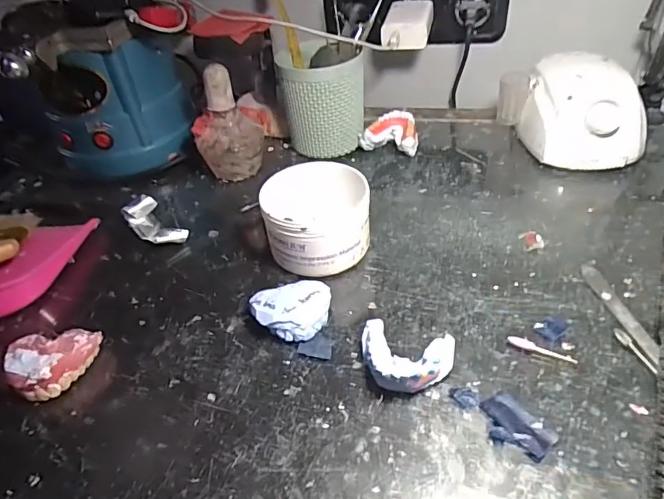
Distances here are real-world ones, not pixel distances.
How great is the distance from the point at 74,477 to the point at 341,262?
0.777ft

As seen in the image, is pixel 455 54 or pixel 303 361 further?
pixel 455 54

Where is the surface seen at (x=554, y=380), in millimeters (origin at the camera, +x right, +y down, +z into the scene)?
(148, 87, 320)

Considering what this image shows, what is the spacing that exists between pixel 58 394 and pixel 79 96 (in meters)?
0.322

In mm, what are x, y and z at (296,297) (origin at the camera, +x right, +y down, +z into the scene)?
(-26, 36, 360)

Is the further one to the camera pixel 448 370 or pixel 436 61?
pixel 436 61

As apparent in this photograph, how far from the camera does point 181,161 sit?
57.3 cm

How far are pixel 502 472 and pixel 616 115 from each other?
0.374 m

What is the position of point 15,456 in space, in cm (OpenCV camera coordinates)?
(-20.4, 13.4, 31.1)

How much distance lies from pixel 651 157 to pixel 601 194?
0.094m

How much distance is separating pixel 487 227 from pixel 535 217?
0.155 feet

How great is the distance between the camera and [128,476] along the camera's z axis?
294 mm

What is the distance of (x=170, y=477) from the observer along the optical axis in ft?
0.954

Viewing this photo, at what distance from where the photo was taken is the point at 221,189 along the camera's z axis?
0.536 meters

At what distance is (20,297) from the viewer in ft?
1.496

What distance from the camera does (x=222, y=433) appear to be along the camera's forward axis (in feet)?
1.013

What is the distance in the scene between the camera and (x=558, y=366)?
32.8cm

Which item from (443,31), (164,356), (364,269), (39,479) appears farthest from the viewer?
(443,31)

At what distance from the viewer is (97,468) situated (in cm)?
30.1

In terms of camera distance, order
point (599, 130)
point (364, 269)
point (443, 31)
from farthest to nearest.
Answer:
point (443, 31) → point (599, 130) → point (364, 269)

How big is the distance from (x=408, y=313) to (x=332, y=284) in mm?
69

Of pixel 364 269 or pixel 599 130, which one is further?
pixel 599 130

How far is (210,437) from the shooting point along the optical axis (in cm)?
30.8
